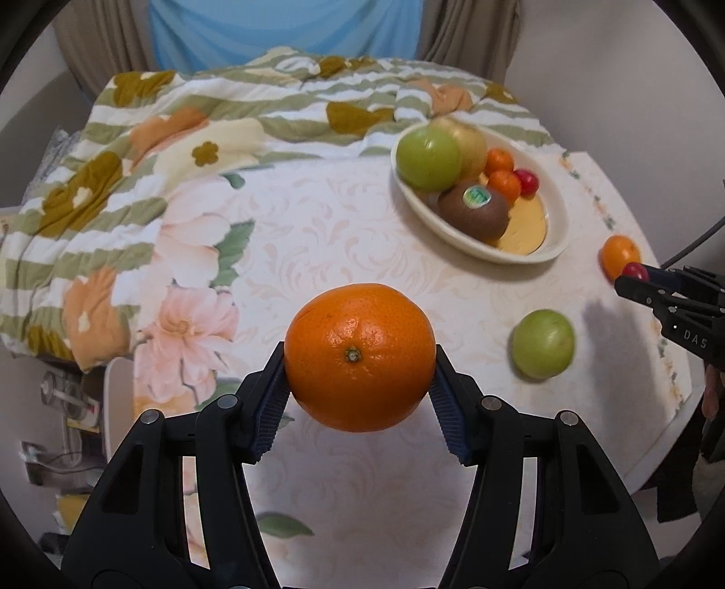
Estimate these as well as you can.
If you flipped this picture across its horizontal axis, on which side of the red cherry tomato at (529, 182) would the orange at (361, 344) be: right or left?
Left.
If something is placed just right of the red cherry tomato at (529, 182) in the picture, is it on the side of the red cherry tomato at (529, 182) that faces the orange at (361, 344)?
No.
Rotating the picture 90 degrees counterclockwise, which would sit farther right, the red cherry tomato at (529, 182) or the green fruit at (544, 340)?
The green fruit.
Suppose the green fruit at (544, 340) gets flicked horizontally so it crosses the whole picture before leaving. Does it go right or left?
Left.
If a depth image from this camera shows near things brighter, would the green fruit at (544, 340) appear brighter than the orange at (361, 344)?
No.
